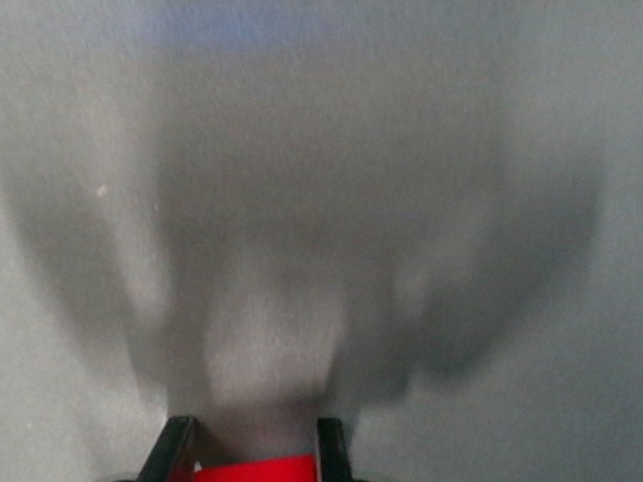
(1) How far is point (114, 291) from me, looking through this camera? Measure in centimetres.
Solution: 13.3 cm
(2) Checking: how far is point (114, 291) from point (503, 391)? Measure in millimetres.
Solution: 108 mm
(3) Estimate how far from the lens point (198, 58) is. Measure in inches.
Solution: 4.5 in
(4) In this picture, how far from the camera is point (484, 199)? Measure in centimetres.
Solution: 13.2 cm
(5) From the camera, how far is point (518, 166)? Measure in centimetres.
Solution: 13.0 cm
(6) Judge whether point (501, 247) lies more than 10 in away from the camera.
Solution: no
